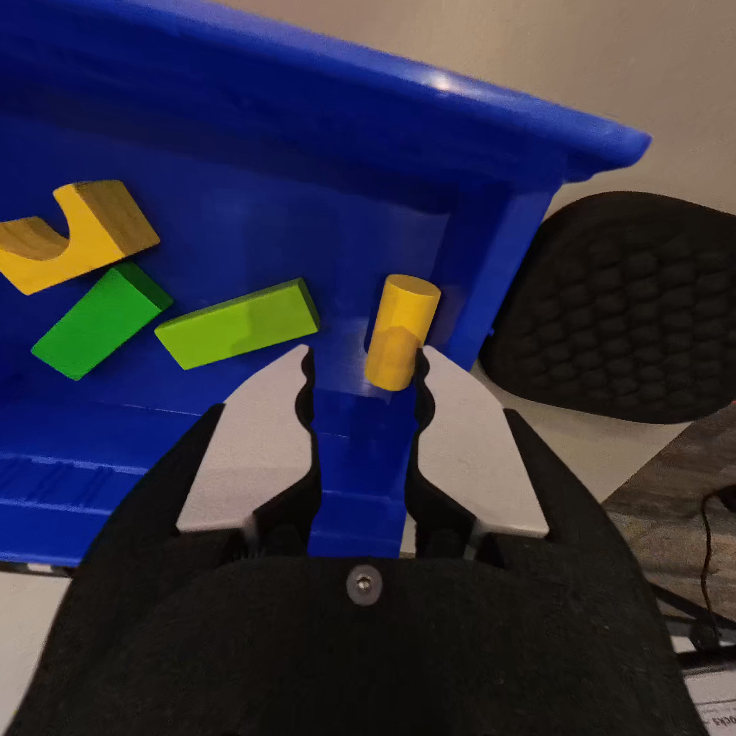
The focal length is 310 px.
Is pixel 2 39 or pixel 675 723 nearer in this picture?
pixel 675 723

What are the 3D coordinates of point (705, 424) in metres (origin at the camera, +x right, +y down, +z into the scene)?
(1.362, 0.228, 1.247)

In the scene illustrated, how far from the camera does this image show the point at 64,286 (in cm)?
17.9

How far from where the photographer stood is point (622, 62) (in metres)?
0.128

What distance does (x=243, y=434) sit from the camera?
8.2 cm

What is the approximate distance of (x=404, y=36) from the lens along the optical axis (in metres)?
0.124

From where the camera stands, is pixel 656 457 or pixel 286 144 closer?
pixel 286 144

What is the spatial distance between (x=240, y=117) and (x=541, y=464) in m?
0.146

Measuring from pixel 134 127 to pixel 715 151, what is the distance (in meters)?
0.267

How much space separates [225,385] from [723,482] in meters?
2.202

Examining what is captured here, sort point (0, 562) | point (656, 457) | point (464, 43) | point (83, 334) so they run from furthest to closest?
point (0, 562) > point (656, 457) > point (83, 334) > point (464, 43)

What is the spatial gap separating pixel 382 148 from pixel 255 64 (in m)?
0.056

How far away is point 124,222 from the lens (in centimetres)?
14.3

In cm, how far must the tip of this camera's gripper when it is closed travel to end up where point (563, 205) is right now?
12.7

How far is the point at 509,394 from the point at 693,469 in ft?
6.055

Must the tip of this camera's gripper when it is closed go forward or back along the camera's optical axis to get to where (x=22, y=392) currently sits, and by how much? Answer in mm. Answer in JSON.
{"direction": "forward", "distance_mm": 72}

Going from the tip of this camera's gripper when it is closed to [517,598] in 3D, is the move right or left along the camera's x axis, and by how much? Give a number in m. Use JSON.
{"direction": "right", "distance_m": 0.024}

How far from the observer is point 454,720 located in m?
0.037

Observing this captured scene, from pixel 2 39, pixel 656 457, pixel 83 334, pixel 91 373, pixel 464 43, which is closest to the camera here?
pixel 2 39

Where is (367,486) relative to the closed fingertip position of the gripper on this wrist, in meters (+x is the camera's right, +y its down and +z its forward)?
(0.001, 0.091, 0.073)

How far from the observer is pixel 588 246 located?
0.152 m

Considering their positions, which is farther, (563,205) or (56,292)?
(56,292)

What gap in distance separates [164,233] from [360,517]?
0.201 metres

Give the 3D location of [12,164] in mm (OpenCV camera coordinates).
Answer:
(-168, -96, 146)

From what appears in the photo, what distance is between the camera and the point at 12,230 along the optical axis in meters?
0.143

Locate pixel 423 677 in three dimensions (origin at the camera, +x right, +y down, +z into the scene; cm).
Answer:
(0.7, 4.1, 4.1)

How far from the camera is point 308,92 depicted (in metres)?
0.068
